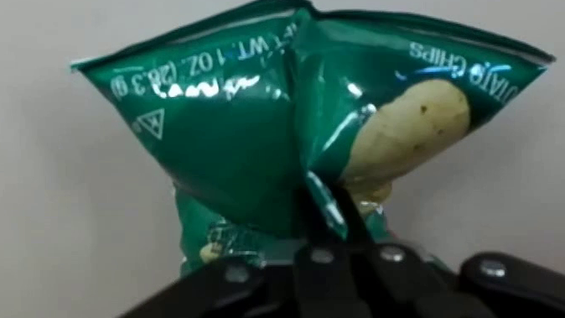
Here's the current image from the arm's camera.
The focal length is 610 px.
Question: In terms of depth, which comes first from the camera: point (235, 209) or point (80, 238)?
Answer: Point (235, 209).

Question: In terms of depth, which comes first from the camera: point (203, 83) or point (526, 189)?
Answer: Point (203, 83).

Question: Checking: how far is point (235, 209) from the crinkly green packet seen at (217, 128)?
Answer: 2.2 cm.

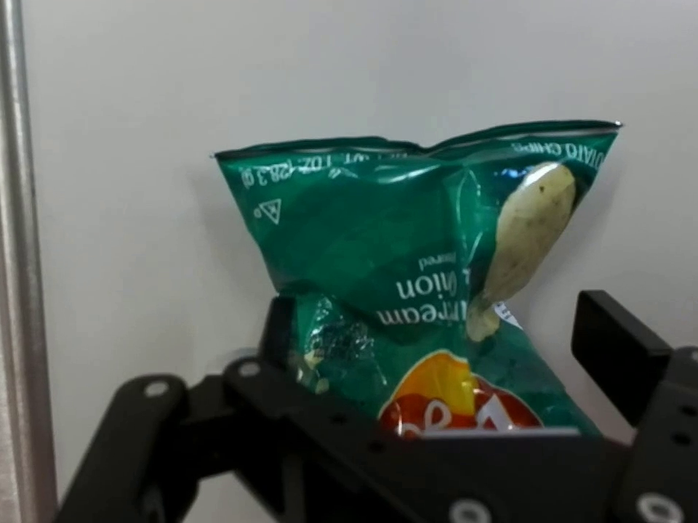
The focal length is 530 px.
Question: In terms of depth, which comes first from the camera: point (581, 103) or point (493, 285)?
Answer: Point (493, 285).

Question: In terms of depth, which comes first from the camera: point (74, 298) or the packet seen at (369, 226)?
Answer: The packet seen at (369, 226).

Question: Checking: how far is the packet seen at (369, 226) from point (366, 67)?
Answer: 6.6 cm.

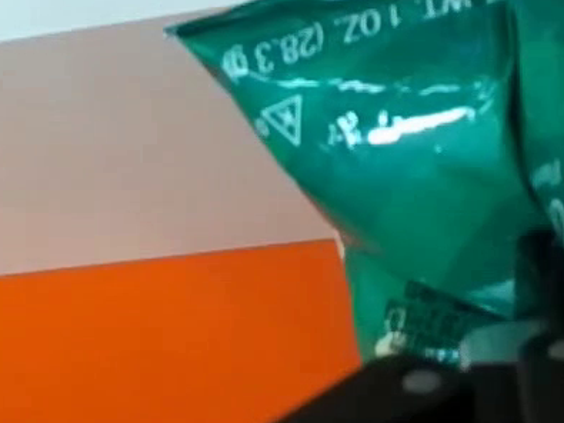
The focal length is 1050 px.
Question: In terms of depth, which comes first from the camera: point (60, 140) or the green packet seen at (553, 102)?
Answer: The green packet seen at (553, 102).

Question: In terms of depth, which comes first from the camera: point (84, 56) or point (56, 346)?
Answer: Point (84, 56).

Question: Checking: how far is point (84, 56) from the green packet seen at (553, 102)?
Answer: 18.3 cm.

